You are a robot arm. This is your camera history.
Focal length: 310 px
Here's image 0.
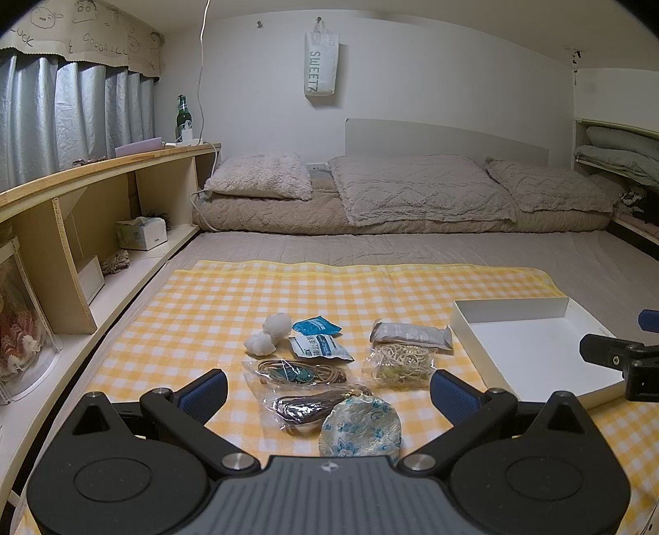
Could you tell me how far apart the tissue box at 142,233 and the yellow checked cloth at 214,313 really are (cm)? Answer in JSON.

{"estimate_cm": 43.6}

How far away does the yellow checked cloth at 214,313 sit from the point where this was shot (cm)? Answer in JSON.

{"estimate_cm": 55.8}

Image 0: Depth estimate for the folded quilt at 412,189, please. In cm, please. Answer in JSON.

{"estimate_cm": 104.2}

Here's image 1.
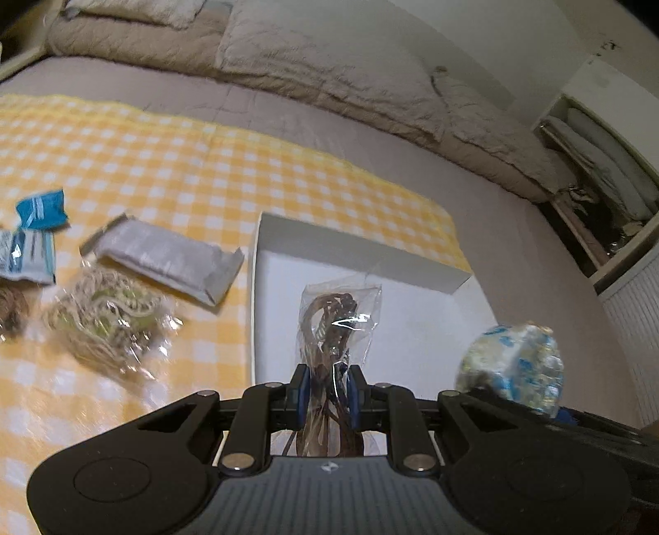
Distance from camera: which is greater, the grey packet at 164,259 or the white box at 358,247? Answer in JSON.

{"estimate": "white box"}

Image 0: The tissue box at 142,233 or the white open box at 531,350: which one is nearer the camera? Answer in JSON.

{"estimate": "white open box"}

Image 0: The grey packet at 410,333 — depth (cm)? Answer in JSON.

{"estimate_cm": 49.1}

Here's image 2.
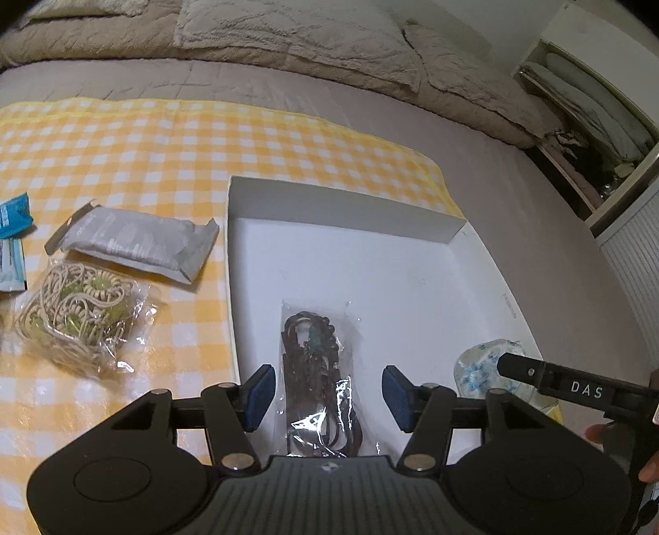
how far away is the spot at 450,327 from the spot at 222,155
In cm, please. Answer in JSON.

{"estimate_cm": 34.0}

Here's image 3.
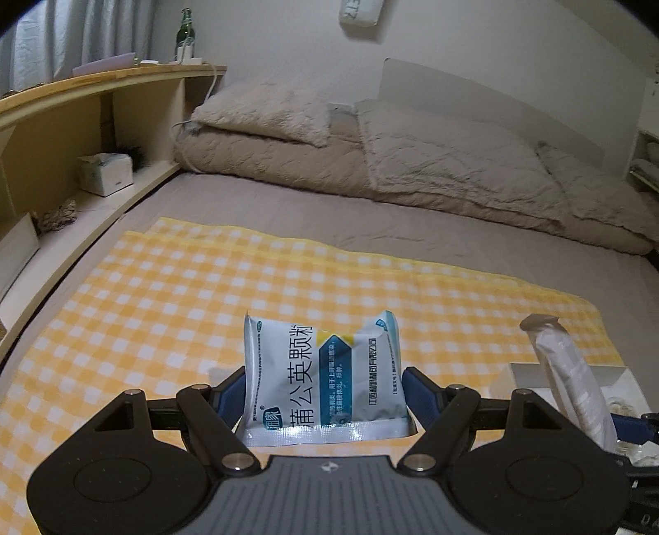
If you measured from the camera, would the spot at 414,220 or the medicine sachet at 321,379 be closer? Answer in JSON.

{"estimate": "medicine sachet at 321,379"}

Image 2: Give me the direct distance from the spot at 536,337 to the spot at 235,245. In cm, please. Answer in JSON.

{"estimate_cm": 44.2}

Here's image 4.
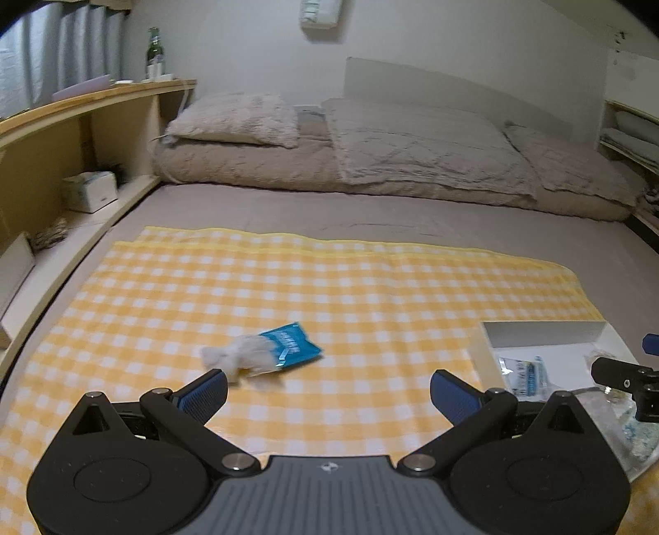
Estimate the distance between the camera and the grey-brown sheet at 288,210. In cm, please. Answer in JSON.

{"estimate_cm": 68.5}

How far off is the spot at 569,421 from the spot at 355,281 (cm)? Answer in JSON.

{"estimate_cm": 43.2}

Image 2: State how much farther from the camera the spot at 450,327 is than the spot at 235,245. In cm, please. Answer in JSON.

{"estimate_cm": 5.3}

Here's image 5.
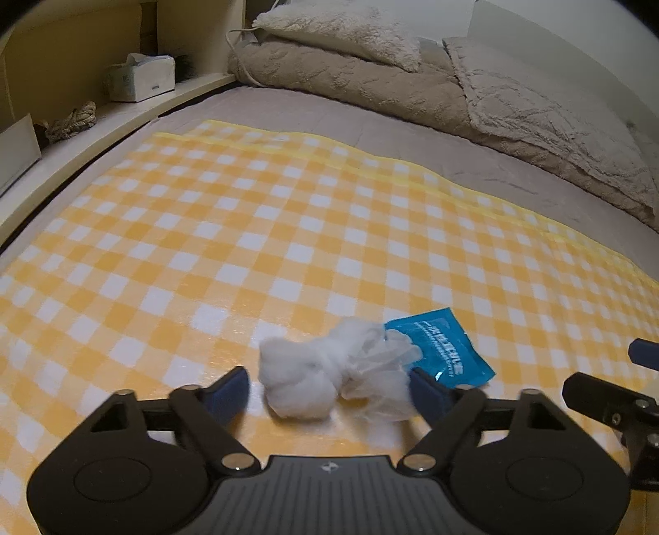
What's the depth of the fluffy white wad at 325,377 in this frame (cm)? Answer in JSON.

{"estimate_cm": 13.4}

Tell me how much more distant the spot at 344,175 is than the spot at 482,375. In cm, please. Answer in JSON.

{"estimate_cm": 13.8}

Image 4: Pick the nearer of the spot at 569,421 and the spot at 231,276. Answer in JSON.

{"estimate": "spot at 569,421"}

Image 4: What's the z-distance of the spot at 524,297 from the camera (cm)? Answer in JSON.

{"estimate_cm": 49.4}

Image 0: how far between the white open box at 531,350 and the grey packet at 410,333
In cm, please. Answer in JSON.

{"estimate_cm": 23.6}

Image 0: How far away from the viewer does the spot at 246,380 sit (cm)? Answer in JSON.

{"estimate_cm": 40.8}

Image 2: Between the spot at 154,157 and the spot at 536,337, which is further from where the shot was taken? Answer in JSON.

{"estimate": "spot at 536,337"}

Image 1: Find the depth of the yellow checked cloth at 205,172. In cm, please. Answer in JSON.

{"estimate_cm": 36.0}

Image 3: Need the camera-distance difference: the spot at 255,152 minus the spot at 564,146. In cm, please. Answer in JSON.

{"estimate_cm": -22.7}

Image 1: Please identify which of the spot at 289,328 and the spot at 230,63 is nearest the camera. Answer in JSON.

{"estimate": "spot at 289,328"}

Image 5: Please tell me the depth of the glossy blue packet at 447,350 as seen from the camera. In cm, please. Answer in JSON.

{"estimate_cm": 17.9}

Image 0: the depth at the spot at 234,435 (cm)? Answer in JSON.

{"estimate_cm": 31.9}

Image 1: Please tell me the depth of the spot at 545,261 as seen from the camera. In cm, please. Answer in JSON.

{"estimate_cm": 78.8}

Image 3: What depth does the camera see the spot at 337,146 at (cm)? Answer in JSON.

{"estimate_cm": 76.2}

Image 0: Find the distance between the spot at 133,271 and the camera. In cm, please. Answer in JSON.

{"estimate_cm": 64.9}

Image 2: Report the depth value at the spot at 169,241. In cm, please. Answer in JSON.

{"estimate_cm": 22.7}

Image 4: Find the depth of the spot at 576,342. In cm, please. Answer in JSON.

{"estimate_cm": 39.9}

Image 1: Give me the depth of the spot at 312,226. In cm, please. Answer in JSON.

{"estimate_cm": 31.0}

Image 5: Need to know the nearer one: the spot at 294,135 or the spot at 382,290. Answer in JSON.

{"estimate": "spot at 382,290"}

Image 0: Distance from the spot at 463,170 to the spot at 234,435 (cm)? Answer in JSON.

{"estimate_cm": 127.8}

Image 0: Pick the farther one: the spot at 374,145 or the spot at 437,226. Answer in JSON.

{"estimate": "spot at 374,145"}

